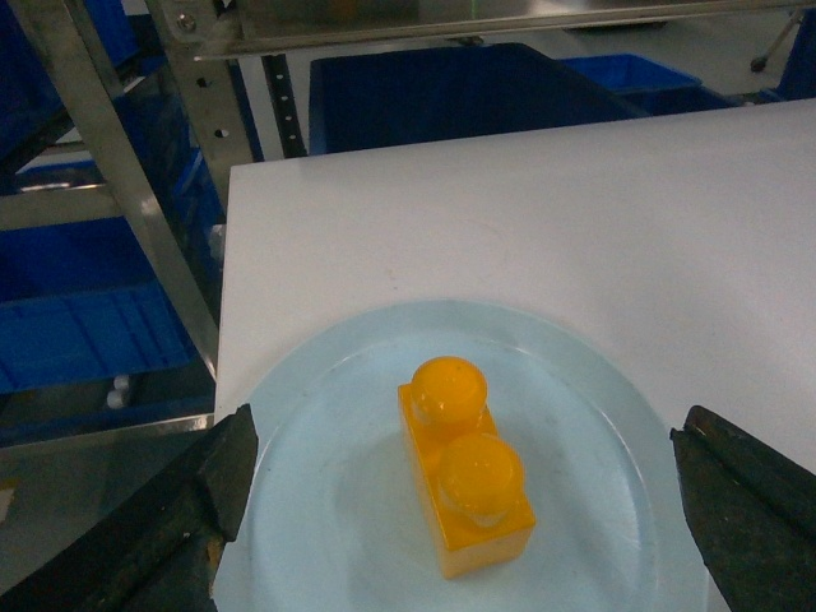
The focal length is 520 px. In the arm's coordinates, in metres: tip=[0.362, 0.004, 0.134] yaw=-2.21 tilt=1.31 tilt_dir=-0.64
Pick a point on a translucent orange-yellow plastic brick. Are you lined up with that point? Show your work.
Translucent orange-yellow plastic brick: at (466, 466)
Going straight down, the gripper lands at: (453, 570)
Gap right in the picture ≈ 0.004 m
Gap up in the picture ≈ 0.022 m
Picture right, in the arm's axes = (cos(yaw), sin(yaw)) = (cos(-2.21), sin(-2.21)) = (-0.597, -0.803)
Picture up, in the arm's axes = (-sin(yaw), cos(yaw)) = (0.803, -0.597)
Move = gap right * picture right + gap up * picture up = 0.004 * (-0.597, -0.803) + 0.022 * (0.803, -0.597) = (0.015, -0.016) m
Target = tip + move = (0.362, 0.004) + (0.015, -0.016) = (0.377, -0.012) m
Length of the move = sqrt(0.015^2 + (-0.016)^2) = 0.022 m
Lined up (within 0.02 m)? 0.022 >= 0.02, so no
